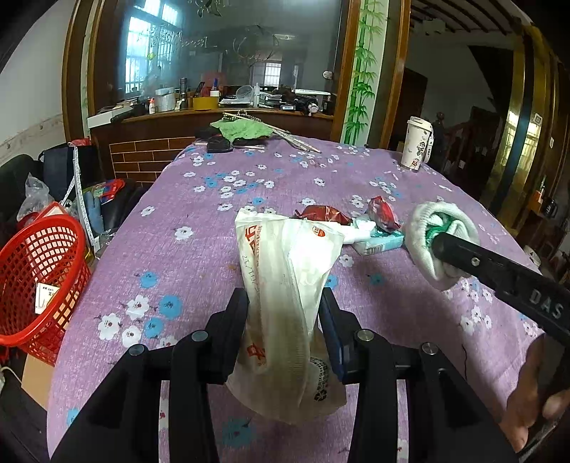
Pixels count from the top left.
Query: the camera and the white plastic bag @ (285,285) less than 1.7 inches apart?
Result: no
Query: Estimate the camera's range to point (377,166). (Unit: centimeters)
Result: 59.1
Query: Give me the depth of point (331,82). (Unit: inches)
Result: 32.1
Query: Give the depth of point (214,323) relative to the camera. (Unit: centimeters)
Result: 8.7
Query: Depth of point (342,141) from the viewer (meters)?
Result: 1.036
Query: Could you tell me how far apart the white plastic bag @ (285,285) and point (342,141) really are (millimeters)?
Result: 1113
